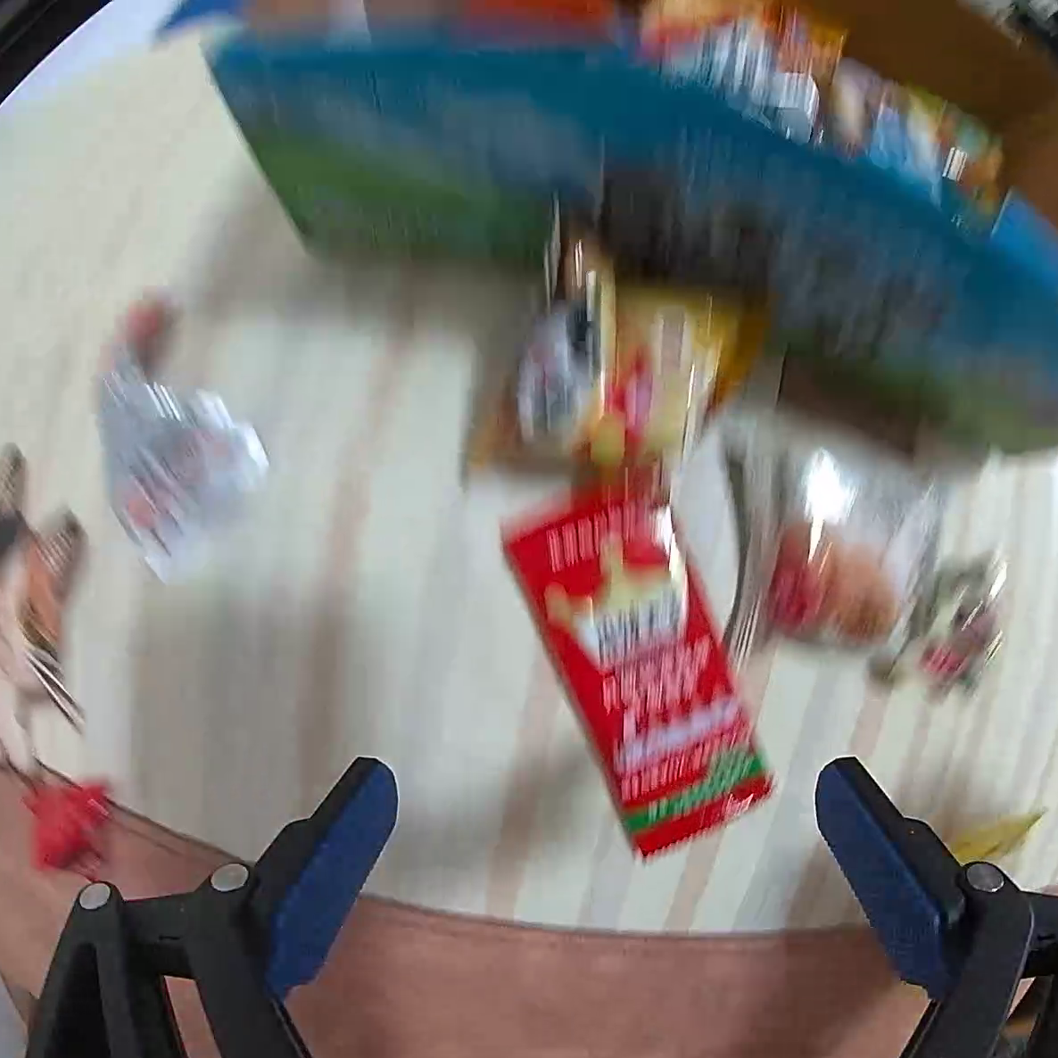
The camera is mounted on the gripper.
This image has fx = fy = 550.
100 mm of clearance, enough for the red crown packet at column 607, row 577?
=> Yes.
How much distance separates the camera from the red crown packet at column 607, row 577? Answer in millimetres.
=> 175 mm.
